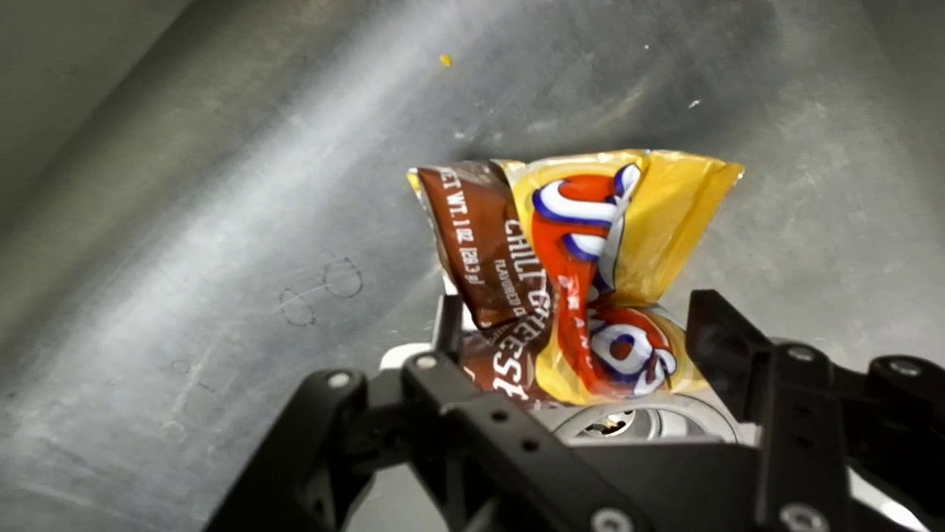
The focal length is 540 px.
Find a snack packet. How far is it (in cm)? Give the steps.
Position in the image: (569, 231)
Endpoints: (574, 156), (592, 403)
Apparent size = sqrt((592 - 574)^2 + (403 - 156)^2) = 248 px
Actual size: about 7.7 cm
Depth = focal length * actual size / apparent size = 540 * 7.7 / 248 = 16.8 cm
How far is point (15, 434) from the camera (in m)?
0.224
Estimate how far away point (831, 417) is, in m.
0.090
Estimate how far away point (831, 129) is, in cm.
20.5
